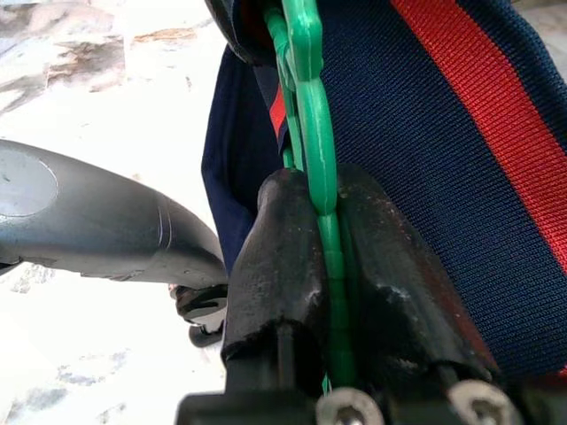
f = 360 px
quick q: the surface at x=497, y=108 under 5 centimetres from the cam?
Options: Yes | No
No
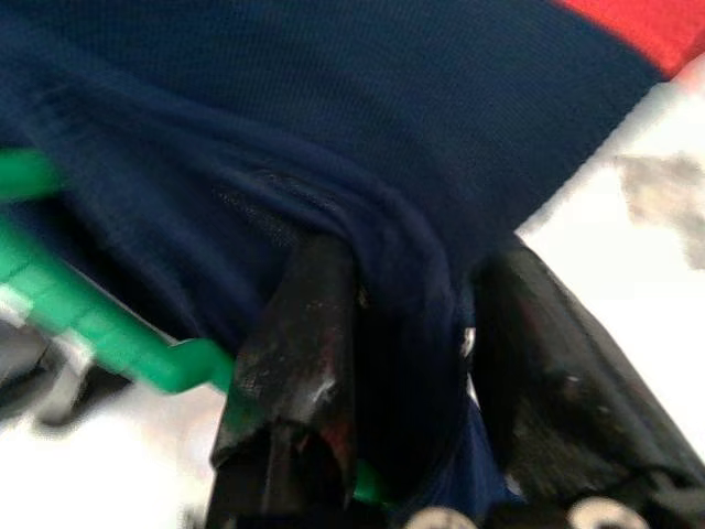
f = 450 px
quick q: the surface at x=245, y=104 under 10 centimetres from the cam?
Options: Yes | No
Yes
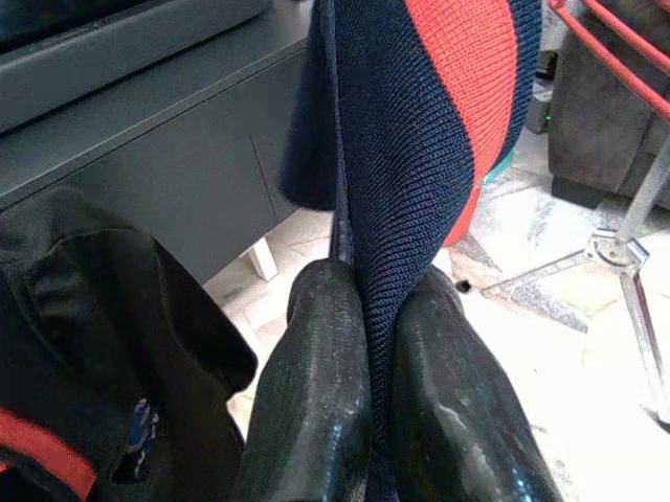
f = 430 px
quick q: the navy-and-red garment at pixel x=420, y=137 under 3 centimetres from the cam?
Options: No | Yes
No
